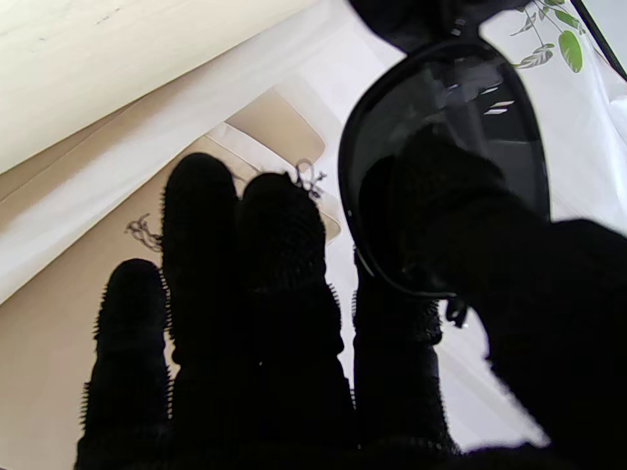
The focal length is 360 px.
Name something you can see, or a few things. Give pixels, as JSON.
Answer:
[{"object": "sunglasses", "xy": [447, 143]}]

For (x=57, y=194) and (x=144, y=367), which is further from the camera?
(x=57, y=194)

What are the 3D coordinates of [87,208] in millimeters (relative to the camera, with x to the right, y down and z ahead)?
(-229, -27, 371)

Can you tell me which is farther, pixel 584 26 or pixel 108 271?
pixel 584 26

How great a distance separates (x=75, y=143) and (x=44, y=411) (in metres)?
0.259

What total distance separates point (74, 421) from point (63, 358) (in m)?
0.058

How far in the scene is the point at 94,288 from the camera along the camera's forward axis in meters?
0.372

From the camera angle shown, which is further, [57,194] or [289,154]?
[289,154]

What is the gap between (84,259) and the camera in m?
0.373

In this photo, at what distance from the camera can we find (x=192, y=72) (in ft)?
1.455

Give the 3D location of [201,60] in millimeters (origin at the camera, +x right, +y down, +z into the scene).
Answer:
(-136, -214, 440)

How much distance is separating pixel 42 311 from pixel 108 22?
26.8 centimetres

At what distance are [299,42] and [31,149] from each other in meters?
0.375

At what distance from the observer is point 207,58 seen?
44.3 centimetres

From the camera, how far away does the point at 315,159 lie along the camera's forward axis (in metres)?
0.504

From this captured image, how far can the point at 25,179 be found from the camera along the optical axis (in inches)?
13.96

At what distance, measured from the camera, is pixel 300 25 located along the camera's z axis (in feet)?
1.791

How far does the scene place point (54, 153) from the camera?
1.194ft
